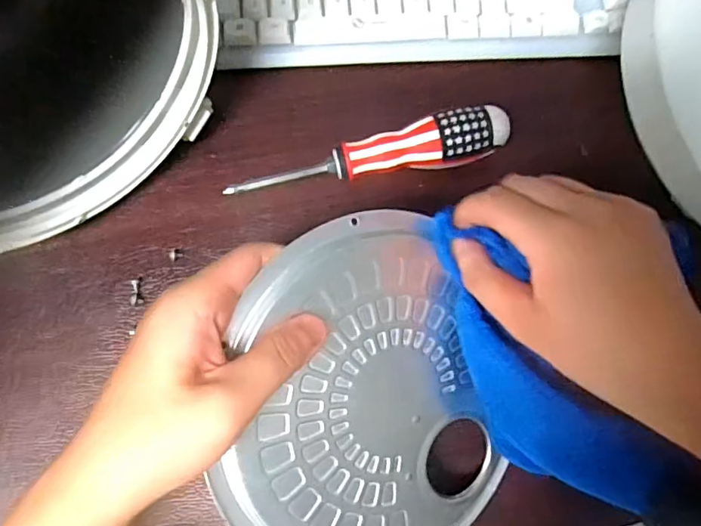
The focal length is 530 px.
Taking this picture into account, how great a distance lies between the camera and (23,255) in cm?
32.0

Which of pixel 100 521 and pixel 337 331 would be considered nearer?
pixel 100 521

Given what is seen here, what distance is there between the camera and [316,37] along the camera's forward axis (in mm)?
368

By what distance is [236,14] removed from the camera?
1.199ft

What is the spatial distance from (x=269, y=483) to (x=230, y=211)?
174mm

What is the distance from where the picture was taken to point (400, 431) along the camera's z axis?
266 millimetres

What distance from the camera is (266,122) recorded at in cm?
37.0

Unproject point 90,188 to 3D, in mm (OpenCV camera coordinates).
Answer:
(-155, -44, 316)

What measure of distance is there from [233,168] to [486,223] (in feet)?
0.598

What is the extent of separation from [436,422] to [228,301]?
5.05 inches

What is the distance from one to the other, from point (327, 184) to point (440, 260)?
0.355 feet

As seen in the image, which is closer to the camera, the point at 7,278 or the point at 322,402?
the point at 322,402

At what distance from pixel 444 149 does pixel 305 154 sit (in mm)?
97

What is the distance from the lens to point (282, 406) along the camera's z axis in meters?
0.237

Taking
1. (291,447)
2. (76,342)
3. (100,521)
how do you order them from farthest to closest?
(76,342) > (291,447) > (100,521)

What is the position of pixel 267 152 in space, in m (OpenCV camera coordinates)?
(-0.057, -0.076, 0.364)

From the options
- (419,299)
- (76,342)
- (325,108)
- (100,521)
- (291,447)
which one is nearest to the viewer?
(100,521)

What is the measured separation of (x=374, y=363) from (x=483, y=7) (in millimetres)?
277

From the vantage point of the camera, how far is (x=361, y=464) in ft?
0.843

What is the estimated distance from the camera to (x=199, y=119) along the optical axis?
1.076 ft

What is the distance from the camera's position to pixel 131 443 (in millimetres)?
198

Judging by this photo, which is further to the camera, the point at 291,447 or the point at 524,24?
the point at 524,24

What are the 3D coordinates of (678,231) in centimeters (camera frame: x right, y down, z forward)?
(20.6, -2.0, 33.4)
